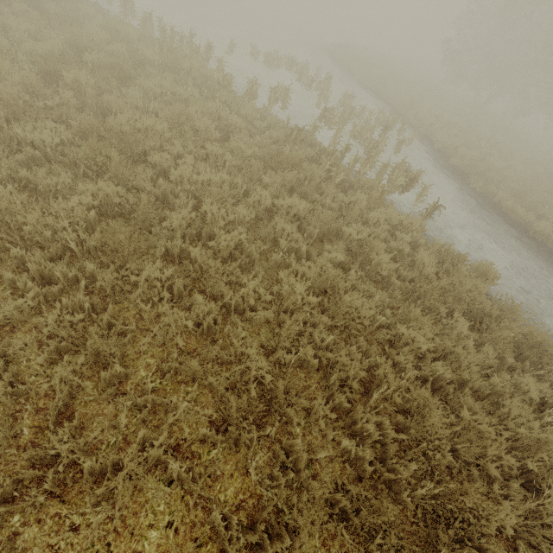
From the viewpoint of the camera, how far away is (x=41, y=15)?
26.9 feet

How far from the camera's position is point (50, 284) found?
3406 millimetres

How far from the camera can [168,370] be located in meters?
3.14

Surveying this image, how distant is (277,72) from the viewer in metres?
14.7

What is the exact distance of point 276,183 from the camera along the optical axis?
5.93m

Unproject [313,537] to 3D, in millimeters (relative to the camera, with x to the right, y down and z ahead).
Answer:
(348, 2468, 2619)

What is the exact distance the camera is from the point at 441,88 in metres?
27.2

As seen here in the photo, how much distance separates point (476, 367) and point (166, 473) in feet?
13.6

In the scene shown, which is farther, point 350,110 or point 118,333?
point 350,110

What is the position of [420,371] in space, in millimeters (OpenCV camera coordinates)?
(2004, 1318, 3852)

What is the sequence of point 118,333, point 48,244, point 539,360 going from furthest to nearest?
point 539,360, point 48,244, point 118,333

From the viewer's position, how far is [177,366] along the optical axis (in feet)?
10.2

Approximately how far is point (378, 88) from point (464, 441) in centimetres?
2138

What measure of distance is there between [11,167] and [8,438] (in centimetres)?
383

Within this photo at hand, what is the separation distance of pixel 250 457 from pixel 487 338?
14.5ft

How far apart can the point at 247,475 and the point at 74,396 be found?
74.7 inches

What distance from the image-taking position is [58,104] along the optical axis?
18.5 feet

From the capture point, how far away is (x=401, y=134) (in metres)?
12.8

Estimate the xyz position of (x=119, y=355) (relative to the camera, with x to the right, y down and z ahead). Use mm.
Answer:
(-1698, 856, 2994)

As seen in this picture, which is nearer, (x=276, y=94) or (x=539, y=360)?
(x=539, y=360)

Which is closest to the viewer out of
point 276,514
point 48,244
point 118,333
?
point 276,514

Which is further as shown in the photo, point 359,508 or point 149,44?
point 149,44
